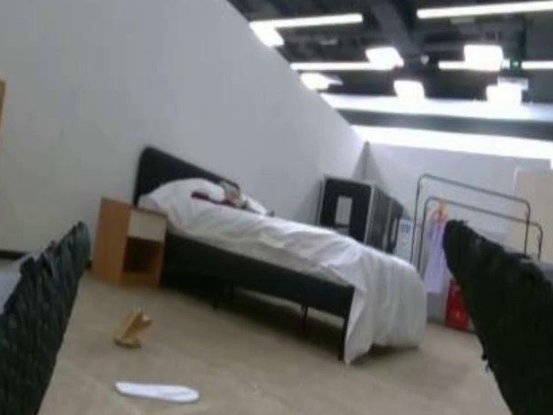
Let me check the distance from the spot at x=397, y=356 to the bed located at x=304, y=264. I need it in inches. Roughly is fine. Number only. 37
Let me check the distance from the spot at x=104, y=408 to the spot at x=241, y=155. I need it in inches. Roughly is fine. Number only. 149
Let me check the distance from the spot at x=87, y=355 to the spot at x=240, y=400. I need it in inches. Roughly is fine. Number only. 22
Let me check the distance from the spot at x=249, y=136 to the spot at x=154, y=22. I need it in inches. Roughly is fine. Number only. 62
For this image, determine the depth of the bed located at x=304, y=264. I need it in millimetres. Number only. 2723
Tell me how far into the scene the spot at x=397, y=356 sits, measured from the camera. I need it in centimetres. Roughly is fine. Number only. 312
